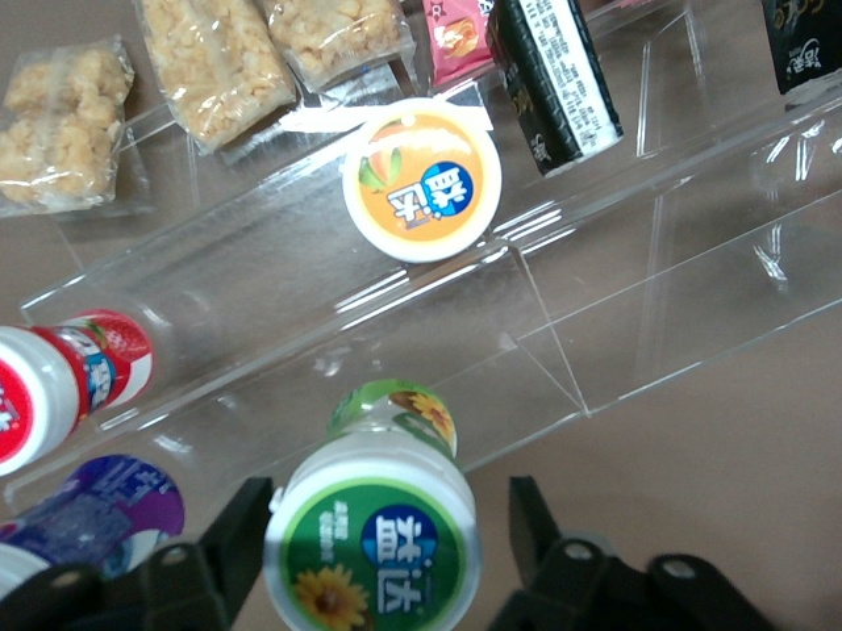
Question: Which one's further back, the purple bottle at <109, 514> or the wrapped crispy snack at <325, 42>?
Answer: the wrapped crispy snack

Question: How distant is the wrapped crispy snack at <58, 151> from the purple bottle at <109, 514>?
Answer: 21.6 cm

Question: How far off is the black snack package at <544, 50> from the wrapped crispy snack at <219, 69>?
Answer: 19.3 cm

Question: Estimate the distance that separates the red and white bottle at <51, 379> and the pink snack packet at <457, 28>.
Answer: 24.7 cm

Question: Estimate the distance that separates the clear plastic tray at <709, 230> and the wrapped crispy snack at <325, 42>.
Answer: 27.3 cm

